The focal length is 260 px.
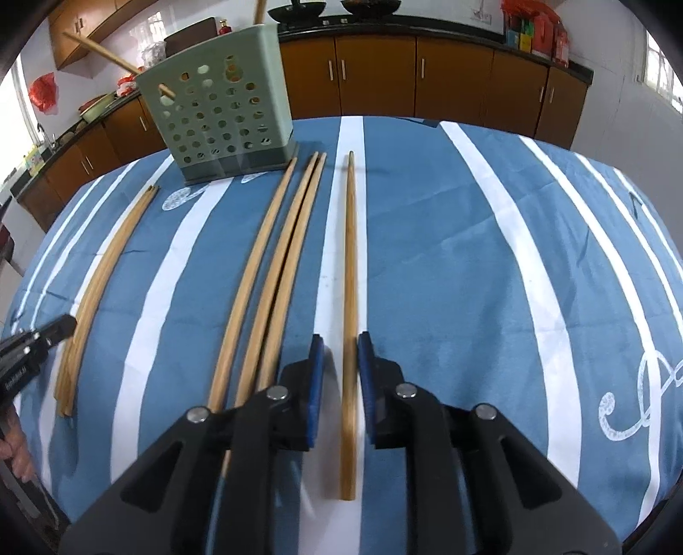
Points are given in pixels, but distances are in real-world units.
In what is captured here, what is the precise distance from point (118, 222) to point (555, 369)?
0.427 meters

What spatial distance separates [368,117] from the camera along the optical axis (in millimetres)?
299

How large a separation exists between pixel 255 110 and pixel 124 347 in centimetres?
21.5

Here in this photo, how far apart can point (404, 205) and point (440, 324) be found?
0.098 m

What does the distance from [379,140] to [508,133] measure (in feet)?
0.707

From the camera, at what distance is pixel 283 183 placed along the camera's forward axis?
8.23 inches

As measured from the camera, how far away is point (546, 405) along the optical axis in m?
0.096

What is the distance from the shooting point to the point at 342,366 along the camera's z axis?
125mm

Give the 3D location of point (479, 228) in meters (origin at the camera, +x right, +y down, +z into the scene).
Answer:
(0.102, -0.037, 0.171)

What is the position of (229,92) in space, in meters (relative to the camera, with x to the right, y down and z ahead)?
(-0.092, -0.156, 0.163)

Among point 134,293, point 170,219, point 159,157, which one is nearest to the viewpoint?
point 134,293

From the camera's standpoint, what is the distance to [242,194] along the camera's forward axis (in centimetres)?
21.6

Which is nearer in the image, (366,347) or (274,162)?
(366,347)

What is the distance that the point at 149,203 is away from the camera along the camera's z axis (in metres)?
0.236

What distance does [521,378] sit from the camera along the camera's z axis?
0.108 meters

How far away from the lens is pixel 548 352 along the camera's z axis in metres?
0.112

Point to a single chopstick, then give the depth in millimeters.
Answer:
(350,265), 158 millimeters

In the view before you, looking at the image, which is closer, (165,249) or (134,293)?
(134,293)
